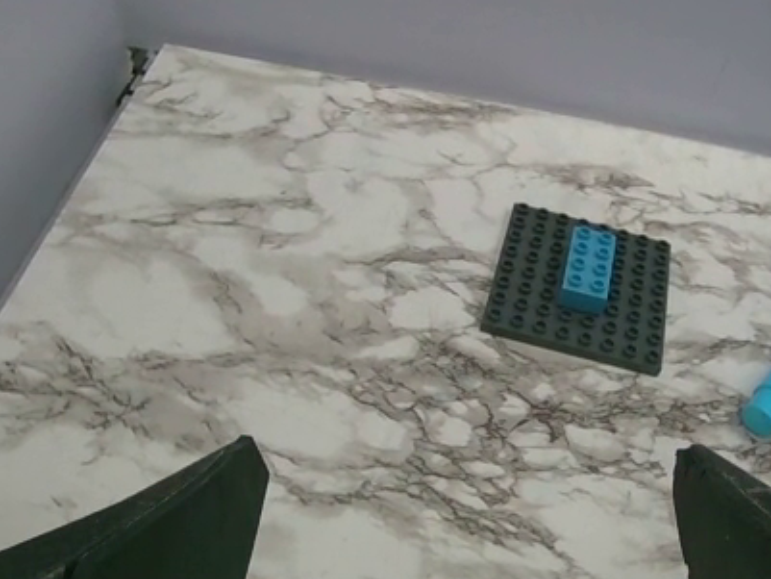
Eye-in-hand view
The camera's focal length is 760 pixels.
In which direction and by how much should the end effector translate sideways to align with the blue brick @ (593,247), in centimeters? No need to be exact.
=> Best guess: 8 cm to the right.
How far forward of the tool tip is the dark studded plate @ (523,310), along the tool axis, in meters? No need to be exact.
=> Something like 0.29 m.
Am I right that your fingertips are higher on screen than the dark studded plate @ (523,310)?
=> No.
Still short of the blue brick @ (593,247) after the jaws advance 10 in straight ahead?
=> yes
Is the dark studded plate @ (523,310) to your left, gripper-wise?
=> no
